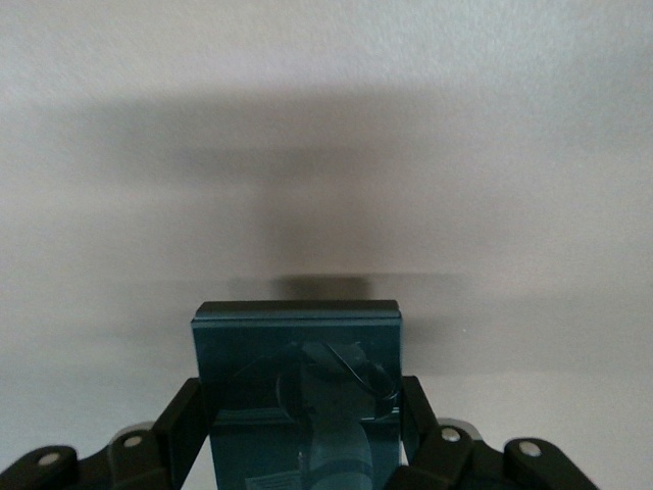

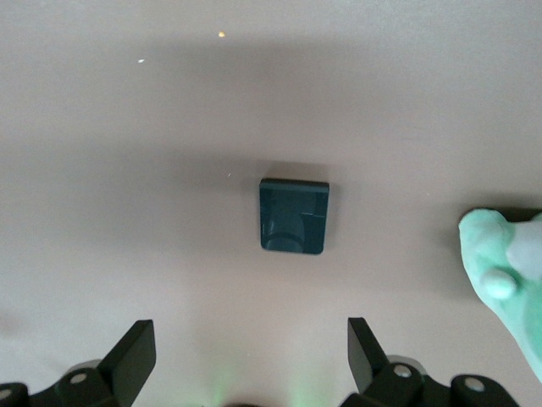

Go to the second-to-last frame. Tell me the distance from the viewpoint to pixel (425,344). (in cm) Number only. 16.8
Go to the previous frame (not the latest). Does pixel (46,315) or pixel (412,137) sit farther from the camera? pixel (46,315)
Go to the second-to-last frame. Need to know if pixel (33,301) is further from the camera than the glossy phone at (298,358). Yes
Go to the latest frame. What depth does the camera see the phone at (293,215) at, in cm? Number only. 34.1
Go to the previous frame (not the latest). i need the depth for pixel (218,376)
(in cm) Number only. 12.9
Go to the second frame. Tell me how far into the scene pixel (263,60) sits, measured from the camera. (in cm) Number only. 28.6
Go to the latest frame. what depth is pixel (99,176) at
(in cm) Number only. 37.6
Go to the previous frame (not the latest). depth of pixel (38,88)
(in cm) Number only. 14.0
